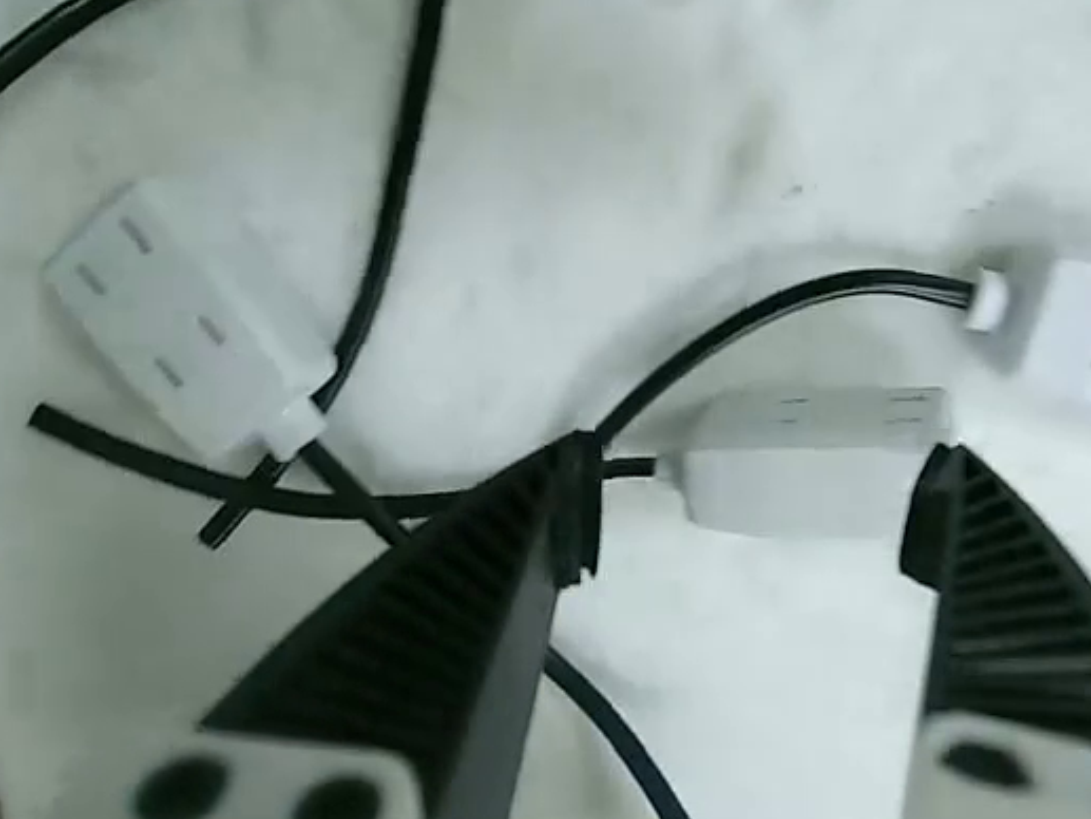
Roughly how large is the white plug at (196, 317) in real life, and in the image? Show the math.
Actual size ≈ 6.0 cm
Edges: (105, 206), (301, 447)
Apparent size = √((301 − 105)² + (447 − 206)²) = 311 px
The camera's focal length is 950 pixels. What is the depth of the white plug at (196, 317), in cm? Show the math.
Distance from the camera = focal length × actual size ÷ apparent size = 950 × 6.0 ÷ 311 = 18.3 cm
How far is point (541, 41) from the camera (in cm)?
17.9
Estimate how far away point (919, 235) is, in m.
0.187
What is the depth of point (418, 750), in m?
0.081
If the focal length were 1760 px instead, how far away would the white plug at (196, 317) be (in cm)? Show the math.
Distance from the camera = focal length × actual size ÷ apparent size = 1760 × 6.0 ÷ 311 = 34.0 cm
